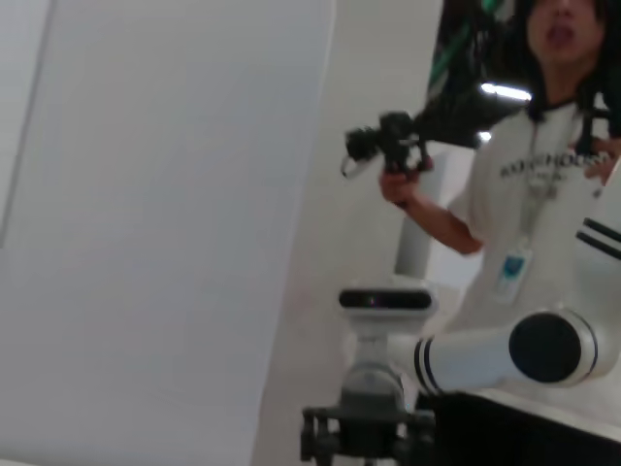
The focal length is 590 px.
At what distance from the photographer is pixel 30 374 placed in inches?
32.26

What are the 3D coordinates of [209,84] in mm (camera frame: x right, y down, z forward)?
(-139, -221, 867)

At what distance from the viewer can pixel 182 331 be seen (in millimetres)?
843

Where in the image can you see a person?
[543, 184]

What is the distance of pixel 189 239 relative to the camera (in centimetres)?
84.9

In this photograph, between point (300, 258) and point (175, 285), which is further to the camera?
point (300, 258)

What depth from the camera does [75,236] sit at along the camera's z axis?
0.832 metres

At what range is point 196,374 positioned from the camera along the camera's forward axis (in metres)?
0.842

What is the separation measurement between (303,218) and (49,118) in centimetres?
121.8

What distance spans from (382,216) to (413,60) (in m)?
0.584

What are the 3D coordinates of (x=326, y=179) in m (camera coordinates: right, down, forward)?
(0.076, -0.195, 2.031)

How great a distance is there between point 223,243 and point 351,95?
4.503ft

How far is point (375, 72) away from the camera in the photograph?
2107 mm

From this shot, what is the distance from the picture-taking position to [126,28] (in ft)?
2.821

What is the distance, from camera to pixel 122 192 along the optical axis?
2.766 ft

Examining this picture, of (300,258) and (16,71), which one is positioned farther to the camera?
(300,258)

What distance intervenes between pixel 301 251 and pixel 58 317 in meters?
1.195
